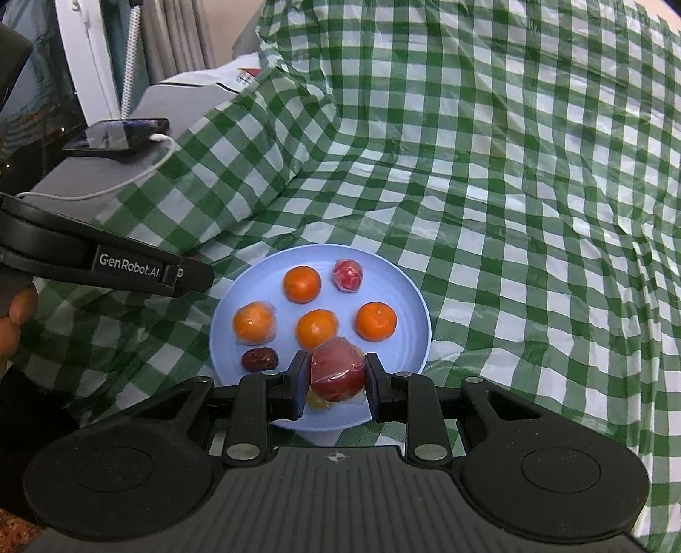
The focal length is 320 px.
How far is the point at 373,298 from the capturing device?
31.8 centimetres

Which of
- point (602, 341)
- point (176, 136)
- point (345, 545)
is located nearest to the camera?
point (345, 545)

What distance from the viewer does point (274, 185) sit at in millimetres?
435

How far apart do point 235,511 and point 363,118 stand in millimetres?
593

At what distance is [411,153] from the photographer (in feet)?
1.668

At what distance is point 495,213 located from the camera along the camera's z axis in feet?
1.335

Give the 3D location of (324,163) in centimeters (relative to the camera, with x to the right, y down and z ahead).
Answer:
(-2.4, -20.6, 51.4)

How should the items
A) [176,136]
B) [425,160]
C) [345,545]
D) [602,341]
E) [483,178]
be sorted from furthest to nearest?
[425,160] → [483,178] → [176,136] → [602,341] → [345,545]

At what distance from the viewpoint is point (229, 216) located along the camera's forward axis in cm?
35.7

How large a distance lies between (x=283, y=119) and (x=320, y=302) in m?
0.303

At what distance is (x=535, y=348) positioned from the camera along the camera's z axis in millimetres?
272

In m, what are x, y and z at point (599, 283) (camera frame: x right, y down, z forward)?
(0.345, -0.002, 0.314)

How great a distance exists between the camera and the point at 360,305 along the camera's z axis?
315 millimetres

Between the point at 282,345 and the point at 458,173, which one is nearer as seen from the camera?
the point at 282,345

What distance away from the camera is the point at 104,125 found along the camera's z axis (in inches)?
11.99

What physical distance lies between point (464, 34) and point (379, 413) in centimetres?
58.6

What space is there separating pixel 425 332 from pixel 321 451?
0.751ft

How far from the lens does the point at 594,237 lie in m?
0.365

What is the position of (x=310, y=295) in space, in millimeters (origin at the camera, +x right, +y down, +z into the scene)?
(-27, 11, 312)

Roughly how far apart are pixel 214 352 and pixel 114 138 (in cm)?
27.5

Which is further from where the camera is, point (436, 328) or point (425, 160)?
point (425, 160)

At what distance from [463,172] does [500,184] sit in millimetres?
64

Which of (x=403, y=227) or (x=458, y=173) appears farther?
(x=458, y=173)
